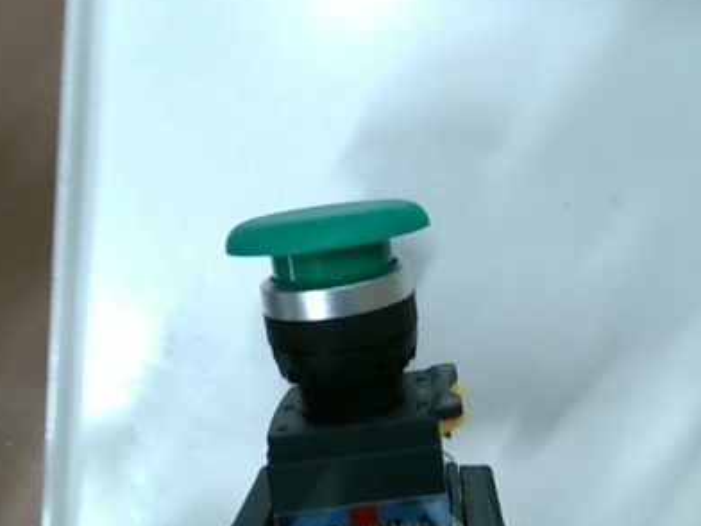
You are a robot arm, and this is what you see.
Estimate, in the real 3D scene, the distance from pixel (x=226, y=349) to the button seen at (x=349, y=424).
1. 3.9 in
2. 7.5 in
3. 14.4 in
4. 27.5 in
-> 1
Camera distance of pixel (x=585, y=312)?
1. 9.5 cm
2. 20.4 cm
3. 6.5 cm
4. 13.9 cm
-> 2
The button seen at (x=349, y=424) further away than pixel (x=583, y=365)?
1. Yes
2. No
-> 2
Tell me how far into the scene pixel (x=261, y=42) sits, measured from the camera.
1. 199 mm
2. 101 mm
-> 1
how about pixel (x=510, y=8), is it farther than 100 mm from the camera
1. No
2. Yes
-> 2
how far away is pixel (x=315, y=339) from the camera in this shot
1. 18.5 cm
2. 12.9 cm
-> 2
